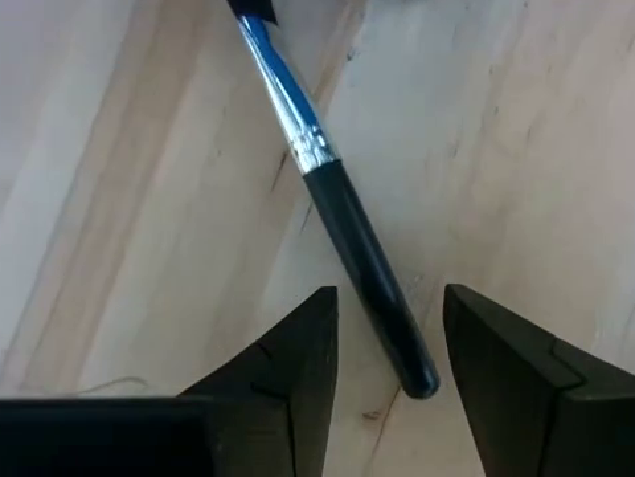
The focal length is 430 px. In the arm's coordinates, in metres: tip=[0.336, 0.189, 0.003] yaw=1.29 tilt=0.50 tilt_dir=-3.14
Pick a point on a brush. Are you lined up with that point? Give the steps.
Brush: at (335, 199)
Spot straight below the gripper: (399, 312)
Error right in the picture ~ -0.017 m
Error up in the picture ~ 0.029 m
Picture right, in the arm's axes = (cos(yaw), sin(yaw)) = (cos(1.29), sin(1.29)) = (0.277, 0.961)
Picture up, in the arm's axes = (-sin(yaw), cos(yaw)) = (-0.961, 0.277)
Move = error right * picture right + error up * picture up = -0.017 * (0.277, 0.961) + 0.029 * (-0.961, 0.277) = (-0.033, -0.008) m
Target = tip + move = (0.336, 0.189) + (-0.033, -0.008) = (0.303, 0.181) m
Distance to move = sqrt((-0.033)**2 + (-0.008)**2) = 0.034 m
Lined up (within 0.02 m)? 0.034 >= 0.02, so no
